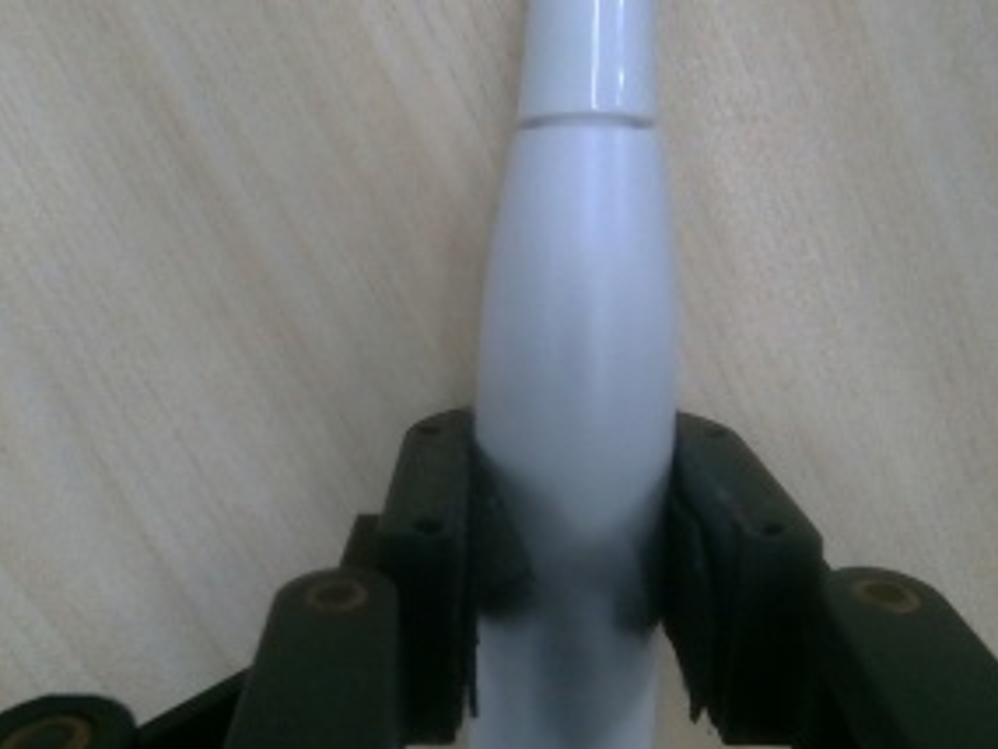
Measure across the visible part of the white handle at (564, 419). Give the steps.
Physical size ≈ 2.2 cm
Endpoints: (477, 418), (673, 422)
Size in pixels = √((673 − 477)² + (422 − 418)²) = 196 px
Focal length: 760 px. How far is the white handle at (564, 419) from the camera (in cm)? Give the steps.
Distance from the camera = focal length × physical size / size in pixels = 760 × 2.2 / 196 = 8.5 cm
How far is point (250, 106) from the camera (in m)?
0.10
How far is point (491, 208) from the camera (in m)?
0.11
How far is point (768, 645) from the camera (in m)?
0.07
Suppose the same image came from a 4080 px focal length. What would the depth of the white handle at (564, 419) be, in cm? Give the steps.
Distance from the camera = focal length × physical size / size in pixels = 4080 × 2.2 / 196 = 45.8 cm
